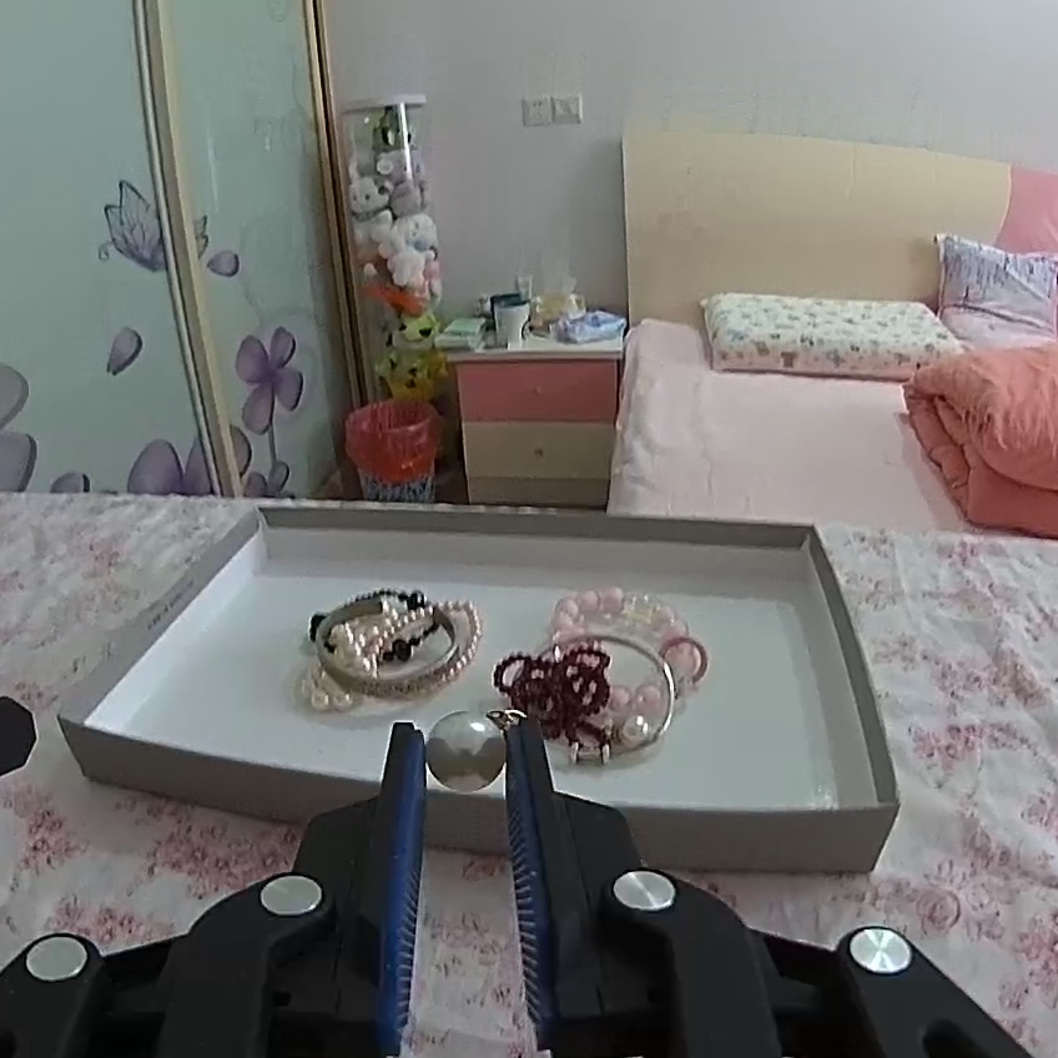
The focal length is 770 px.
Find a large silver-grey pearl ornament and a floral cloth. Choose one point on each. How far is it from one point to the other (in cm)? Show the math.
Large silver-grey pearl ornament: pixel (464, 746), depth ≈ 13.3 cm
Floral cloth: pixel (755, 330), depth ≈ 167.8 cm
Difference across the image ≈ 88.1 cm
Depth difference = 167.8 − 13.3 = 154.5 cm
Straight-line distance = √(difference across the image² + depth difference²) = √(88.1² + 154.5²) = 177.9 cm
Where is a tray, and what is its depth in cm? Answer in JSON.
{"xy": [769, 769], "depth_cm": 27.5}
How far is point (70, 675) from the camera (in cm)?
36.9
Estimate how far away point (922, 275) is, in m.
1.797
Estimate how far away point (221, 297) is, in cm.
165.0
